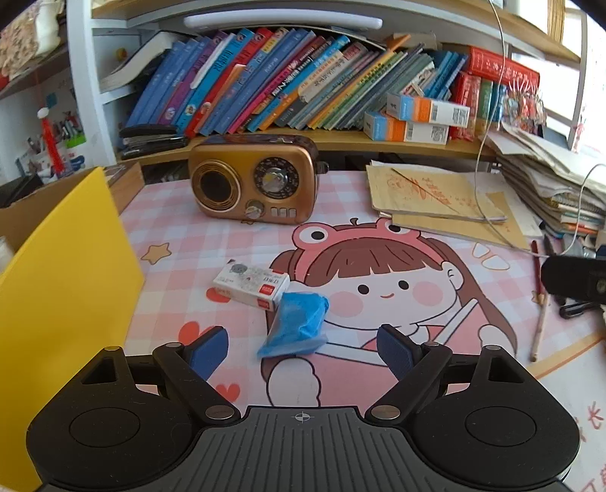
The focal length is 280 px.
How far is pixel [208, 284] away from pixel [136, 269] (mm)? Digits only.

71

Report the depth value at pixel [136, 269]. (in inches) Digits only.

8.9

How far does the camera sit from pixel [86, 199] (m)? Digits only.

0.149

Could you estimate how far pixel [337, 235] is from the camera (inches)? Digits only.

11.4

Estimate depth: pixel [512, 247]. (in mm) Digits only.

273

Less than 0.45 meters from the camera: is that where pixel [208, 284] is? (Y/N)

Y

